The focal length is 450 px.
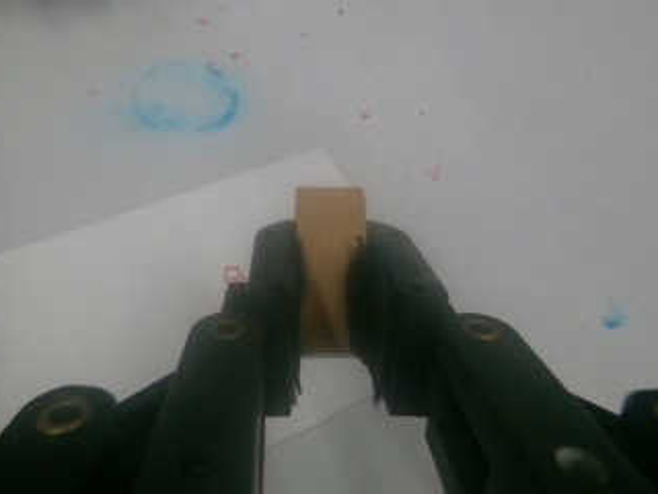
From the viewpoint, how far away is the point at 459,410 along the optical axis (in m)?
0.066

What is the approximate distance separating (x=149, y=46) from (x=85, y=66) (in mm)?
32

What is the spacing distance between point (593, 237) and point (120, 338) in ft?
0.668

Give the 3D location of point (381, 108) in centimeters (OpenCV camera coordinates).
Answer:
(2.5, -6.8, 22.2)

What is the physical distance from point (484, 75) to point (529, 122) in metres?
0.036

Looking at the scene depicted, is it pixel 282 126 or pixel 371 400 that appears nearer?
pixel 371 400

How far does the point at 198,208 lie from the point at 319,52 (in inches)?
4.40

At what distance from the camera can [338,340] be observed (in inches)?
4.00

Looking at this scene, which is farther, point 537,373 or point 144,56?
point 144,56

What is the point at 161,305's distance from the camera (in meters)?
0.159

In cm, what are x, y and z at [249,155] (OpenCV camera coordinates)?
(-3.5, -4.1, 19.6)

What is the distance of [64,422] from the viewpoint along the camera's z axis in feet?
0.189

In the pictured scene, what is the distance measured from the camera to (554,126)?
0.238 metres

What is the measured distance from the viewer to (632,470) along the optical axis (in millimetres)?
52

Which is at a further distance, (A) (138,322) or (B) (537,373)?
(A) (138,322)

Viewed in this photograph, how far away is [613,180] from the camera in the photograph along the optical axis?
228mm

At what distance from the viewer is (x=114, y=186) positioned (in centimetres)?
17.7

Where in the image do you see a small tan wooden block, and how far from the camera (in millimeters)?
[330,260], 107 millimeters
